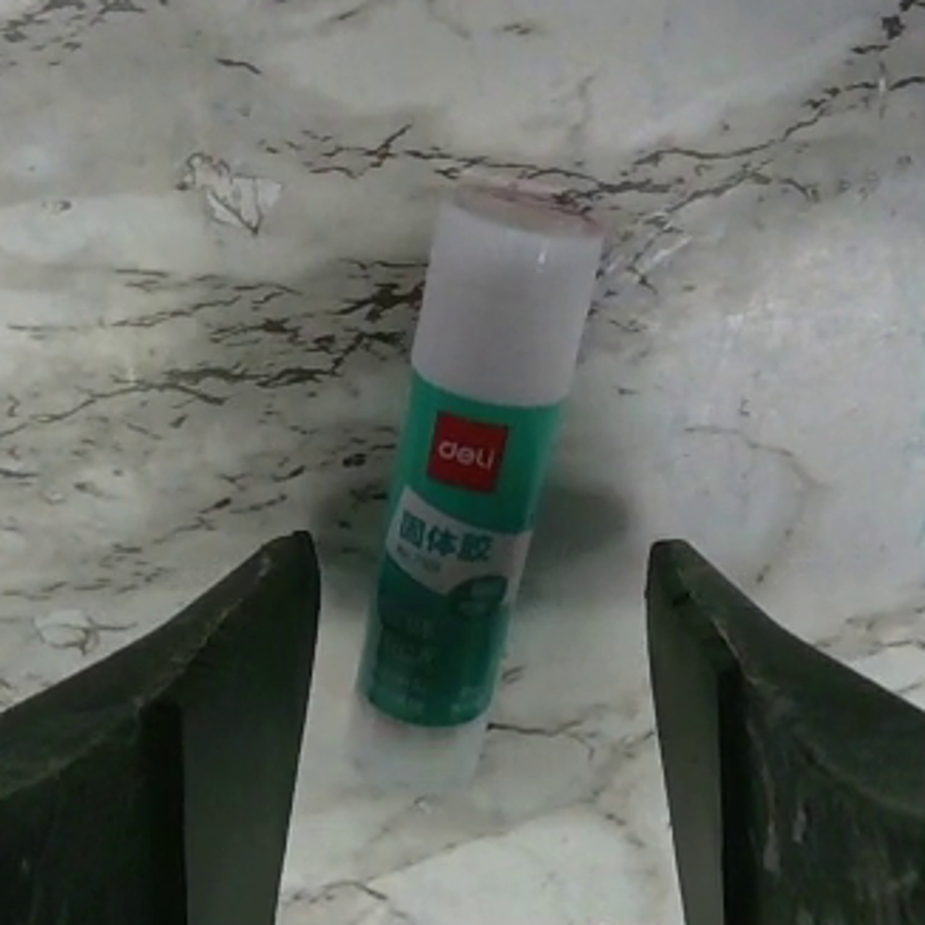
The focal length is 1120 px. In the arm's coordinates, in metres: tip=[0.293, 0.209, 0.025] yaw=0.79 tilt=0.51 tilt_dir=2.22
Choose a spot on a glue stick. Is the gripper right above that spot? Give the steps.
Glue stick: pixel (509, 276)
Going straight down, the gripper lands at: (478, 570)
Offset right in the picture: about 0.005 m
Offset up in the picture: about 0.040 m
Picture right, in the arm's axes = (cos(yaw), sin(yaw)) = (cos(0.79), sin(0.79)) = (0.704, 0.710)
Picture up, in the arm's axes = (-sin(yaw), cos(yaw)) = (-0.710, 0.704)
Move = offset right * picture right + offset up * picture up = 0.005 * (0.704, 0.710) + 0.040 * (-0.710, 0.704) = (-0.025, 0.032) m
Goal = tip + move = (0.293, 0.209) + (-0.025, 0.032) = (0.268, 0.241) m
Distance to move = sqrt((-0.025)^2 + 0.032^2) = 0.041 m
Lined up (within 0.02 m)? 0.041 >= 0.02, so no
